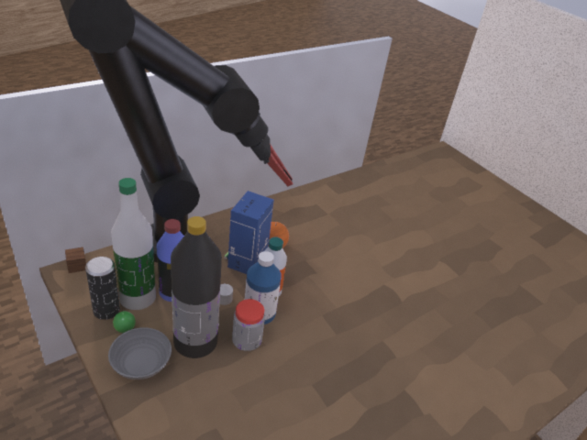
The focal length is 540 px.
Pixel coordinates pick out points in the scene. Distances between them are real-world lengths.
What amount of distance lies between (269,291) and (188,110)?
2.510 ft

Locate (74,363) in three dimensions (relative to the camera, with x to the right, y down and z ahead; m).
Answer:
(-0.774, 0.508, 1.904)

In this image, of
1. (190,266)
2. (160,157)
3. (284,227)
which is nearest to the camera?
(190,266)

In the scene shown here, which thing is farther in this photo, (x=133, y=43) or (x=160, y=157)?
(x=160, y=157)

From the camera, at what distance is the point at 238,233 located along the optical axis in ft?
3.866

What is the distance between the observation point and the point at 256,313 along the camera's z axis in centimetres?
103.3

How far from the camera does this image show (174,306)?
98.2cm

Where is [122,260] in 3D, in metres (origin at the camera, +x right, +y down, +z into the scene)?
(-0.331, 0.079, 1.040)

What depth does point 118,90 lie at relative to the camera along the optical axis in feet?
3.148

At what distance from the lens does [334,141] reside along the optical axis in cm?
209.3

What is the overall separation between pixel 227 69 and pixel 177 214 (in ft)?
1.067

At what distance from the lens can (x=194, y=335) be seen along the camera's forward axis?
1006mm

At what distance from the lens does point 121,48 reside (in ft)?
2.933

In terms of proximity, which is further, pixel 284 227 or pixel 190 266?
pixel 284 227

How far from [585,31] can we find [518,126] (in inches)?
12.64

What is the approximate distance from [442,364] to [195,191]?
0.633m

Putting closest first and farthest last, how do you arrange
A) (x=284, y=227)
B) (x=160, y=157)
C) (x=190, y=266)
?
1. (x=190, y=266)
2. (x=160, y=157)
3. (x=284, y=227)

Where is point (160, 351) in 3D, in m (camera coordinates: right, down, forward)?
(-0.259, 0.255, 1.042)

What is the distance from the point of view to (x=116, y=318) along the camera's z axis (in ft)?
3.470

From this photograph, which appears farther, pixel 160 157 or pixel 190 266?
pixel 160 157

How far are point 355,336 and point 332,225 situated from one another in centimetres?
37.2

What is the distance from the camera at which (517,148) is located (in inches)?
64.30

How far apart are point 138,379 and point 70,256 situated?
1.165 ft
